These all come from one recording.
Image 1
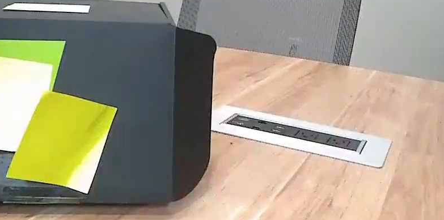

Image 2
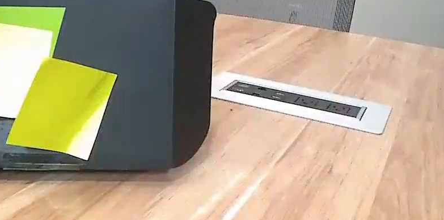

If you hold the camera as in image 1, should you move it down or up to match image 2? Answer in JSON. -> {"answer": "down"}
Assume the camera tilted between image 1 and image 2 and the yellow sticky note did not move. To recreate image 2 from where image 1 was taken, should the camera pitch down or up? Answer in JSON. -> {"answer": "down"}
